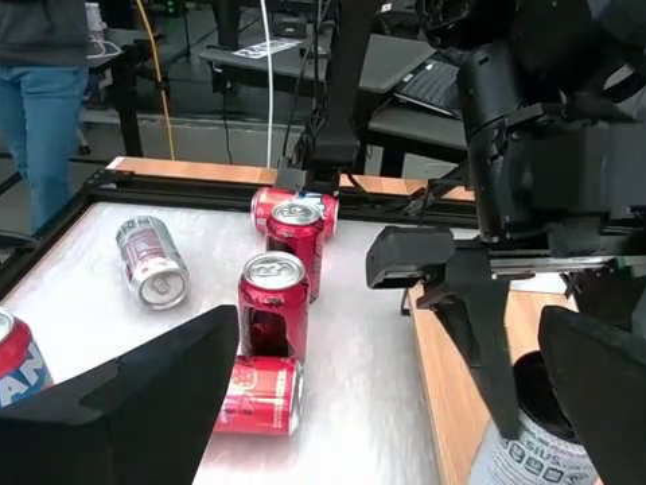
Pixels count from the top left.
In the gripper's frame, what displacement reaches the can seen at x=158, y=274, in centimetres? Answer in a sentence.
You'd move 22 cm to the left, 13 cm down and 34 cm forward.
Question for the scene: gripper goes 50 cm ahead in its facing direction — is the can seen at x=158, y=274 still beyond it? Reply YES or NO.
NO
